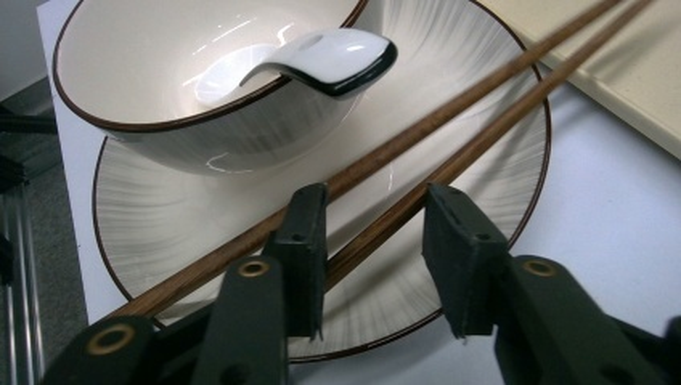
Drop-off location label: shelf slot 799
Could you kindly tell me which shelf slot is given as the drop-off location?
The drop-off location is shelf slot 799.
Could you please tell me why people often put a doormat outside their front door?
People use a doormat to wipe dirt and moisture off their shoes before going inside.
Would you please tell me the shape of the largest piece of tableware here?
Round and shallow.
distance the spot at 442,329 and the chopsticks located at 448,121
Approximately 3.3 inches.
I'd like the distance from the camera to the chopsticks located at 448,121.
Depth: 5.9 inches.
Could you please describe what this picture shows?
A dark two-fingered gripper is held over a pair of brown wooden chopsticks lying across a white plate with a brown rim, beside a matching bowl with a black and white spoon in it.
Can you measure the plate located at 482,193 to the spot at 140,63?
About 5.7 inches, straight-line.
